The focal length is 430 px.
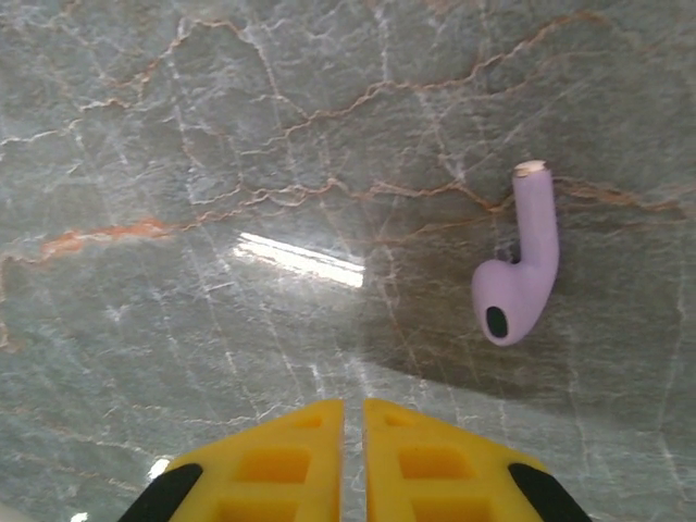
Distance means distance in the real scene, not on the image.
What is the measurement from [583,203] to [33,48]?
12.8 cm

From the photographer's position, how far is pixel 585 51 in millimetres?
67

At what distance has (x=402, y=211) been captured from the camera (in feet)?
0.29

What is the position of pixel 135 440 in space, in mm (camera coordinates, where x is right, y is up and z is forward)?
(-81, -69, 157)

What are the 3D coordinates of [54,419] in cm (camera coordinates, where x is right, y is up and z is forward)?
(-12.1, -6.6, 17.1)

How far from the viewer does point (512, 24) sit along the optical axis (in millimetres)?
68

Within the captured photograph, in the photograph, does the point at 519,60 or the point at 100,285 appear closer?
the point at 519,60

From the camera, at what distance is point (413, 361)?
101 millimetres

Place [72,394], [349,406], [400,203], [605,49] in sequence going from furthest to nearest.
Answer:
1. [72,394]
2. [349,406]
3. [400,203]
4. [605,49]

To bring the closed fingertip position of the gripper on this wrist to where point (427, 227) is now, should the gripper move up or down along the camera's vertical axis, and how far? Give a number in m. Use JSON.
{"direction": "up", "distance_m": 0.041}

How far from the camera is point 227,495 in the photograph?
57mm

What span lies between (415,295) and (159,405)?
4.03 inches

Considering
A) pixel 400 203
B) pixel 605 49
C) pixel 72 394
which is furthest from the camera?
pixel 72 394

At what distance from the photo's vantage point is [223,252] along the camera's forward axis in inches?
4.22

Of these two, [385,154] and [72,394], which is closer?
[385,154]

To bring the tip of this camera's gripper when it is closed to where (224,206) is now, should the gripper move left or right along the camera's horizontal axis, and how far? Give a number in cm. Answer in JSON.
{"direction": "left", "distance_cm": 3.1}

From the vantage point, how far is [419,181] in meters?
0.08

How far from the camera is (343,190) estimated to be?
9.0 centimetres

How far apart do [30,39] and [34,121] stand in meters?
0.02

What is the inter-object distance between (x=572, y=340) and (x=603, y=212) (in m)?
0.03

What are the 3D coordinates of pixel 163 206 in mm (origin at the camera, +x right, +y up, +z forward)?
(-48, 13, 108)

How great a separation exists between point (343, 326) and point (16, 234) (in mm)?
110

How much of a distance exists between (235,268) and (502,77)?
0.242 ft

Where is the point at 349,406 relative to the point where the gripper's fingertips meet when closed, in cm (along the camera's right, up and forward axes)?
(-0.1, -0.5, 2.0)

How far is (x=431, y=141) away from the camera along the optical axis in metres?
0.08

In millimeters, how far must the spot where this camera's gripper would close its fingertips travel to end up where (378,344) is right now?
18

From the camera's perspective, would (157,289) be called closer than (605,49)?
No
